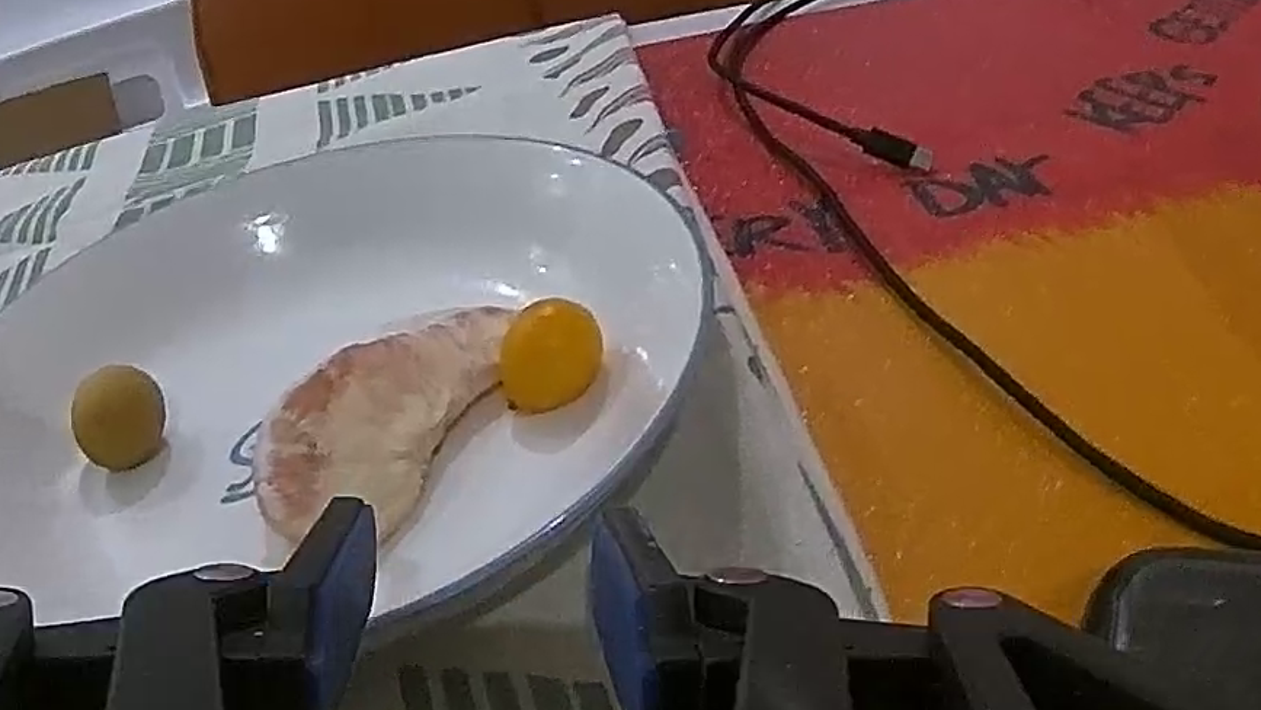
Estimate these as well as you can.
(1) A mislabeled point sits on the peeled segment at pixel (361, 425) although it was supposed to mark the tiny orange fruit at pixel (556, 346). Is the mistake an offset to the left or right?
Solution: left
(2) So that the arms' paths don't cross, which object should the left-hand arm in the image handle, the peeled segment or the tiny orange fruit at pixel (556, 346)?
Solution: the peeled segment
